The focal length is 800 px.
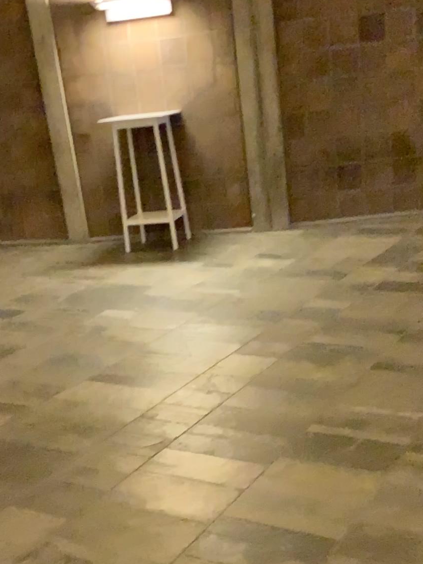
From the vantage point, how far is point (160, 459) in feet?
10.6

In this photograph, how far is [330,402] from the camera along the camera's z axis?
3.57m

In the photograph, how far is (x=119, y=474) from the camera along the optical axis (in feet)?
10.3

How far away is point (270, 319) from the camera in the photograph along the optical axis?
4839 millimetres

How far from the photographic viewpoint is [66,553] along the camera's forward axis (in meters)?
2.62

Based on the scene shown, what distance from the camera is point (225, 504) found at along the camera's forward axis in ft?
9.27

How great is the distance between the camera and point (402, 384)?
12.1 ft

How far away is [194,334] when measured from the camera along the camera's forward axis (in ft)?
15.5

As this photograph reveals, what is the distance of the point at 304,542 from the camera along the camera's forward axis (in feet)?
8.28
